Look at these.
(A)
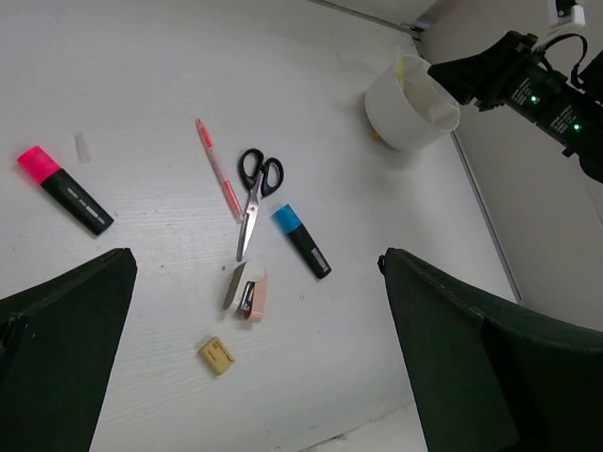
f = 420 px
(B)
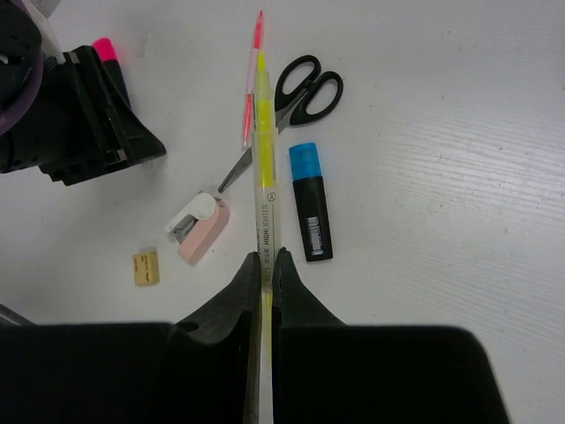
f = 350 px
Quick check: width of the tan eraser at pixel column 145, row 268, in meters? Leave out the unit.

0.025

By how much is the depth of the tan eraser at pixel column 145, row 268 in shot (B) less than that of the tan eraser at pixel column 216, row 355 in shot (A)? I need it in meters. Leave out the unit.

0.073

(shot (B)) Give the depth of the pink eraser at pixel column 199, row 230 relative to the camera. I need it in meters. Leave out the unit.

0.321

